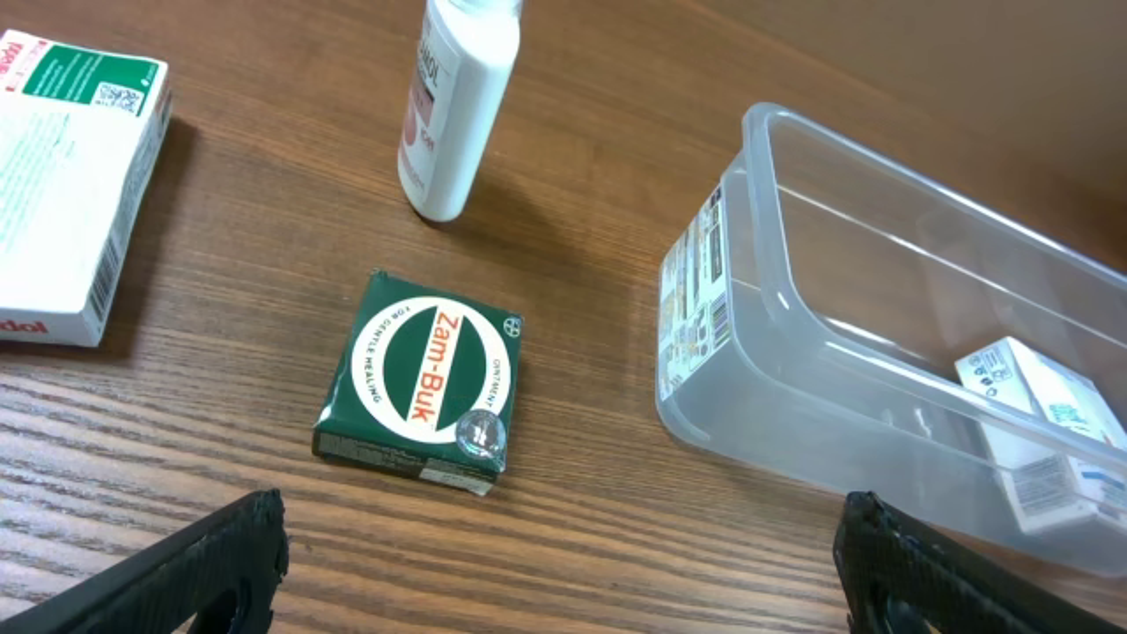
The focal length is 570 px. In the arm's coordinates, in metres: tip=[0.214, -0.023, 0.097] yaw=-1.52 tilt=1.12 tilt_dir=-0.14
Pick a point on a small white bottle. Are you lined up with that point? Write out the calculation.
Small white bottle: pixel (441, 117)
Where the gripper would land if lowered straight down: (428, 615)
Gap right in the image ≈ -0.031 m, after correcting for the viewing angle (in raw pixels, the point is right of the landing spot)
Gap up in the image ≈ 0.165 m
Image right, in the arm's axes = (cos(yaw), sin(yaw)) = (cos(-1.52), sin(-1.52)) = (0.051, -0.999)
Image up, in the arm's axes = (-sin(yaw), cos(yaw)) = (0.999, 0.051)
Move = gap right * image right + gap up * image up = -0.031 * (0.051, -0.999) + 0.165 * (0.999, 0.051) = (0.163, 0.039) m
New position = tip + move = (0.214, -0.023) + (0.163, 0.039) = (0.377, 0.016) m
Length of the move = sqrt(0.163^2 + 0.039^2) = 0.168 m
Lined up (within 0.02 m)? 0.168 >= 0.02, so no
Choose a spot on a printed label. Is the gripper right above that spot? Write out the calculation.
Printed label: pixel (441, 60)
Where the gripper would land if lowered straight down: (428, 615)
Gap right in the image ≈ -0.036 m, after correcting for the viewing angle (in raw pixels, the point is right of the landing spot)
Gap up in the image ≈ 0.167 m
Image right, in the arm's axes = (cos(yaw), sin(yaw)) = (cos(-1.52), sin(-1.52)) = (0.051, -0.999)
Image up, in the arm's axes = (-sin(yaw), cos(yaw)) = (0.999, 0.051)
Move = gap right * image right + gap up * image up = -0.036 * (0.051, -0.999) + 0.167 * (0.999, 0.051) = (0.165, 0.044) m
New position = tip + move = (0.214, -0.023) + (0.165, 0.044) = (0.379, 0.021) m
Length of the move = sqrt(0.165^2 + 0.044^2) = 0.171 m
Lined up (within 0.02 m)? 0.171 >= 0.02, so no
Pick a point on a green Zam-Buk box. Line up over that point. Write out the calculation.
Green Zam-Buk box: pixel (416, 412)
Where the gripper would land if lowered straight down: (428, 615)
Gap right in the image ≈ -0.016 m
Gap up in the image ≈ 0.057 m
Image right, in the arm's axes = (cos(yaw), sin(yaw)) = (cos(-1.52), sin(-1.52)) = (0.051, -0.999)
Image up, in the arm's axes = (-sin(yaw), cos(yaw)) = (0.999, 0.051)
Move = gap right * image right + gap up * image up = -0.016 * (0.051, -0.999) + 0.057 * (0.999, 0.051) = (0.056, 0.019) m
New position = tip + move = (0.214, -0.023) + (0.056, 0.019) = (0.270, -0.004) m
Length of the move = sqrt(0.056^2 + 0.019^2) = 0.059 m
Lined up to begin with (within 0.02 m)? 0.059 >= 0.02, so no
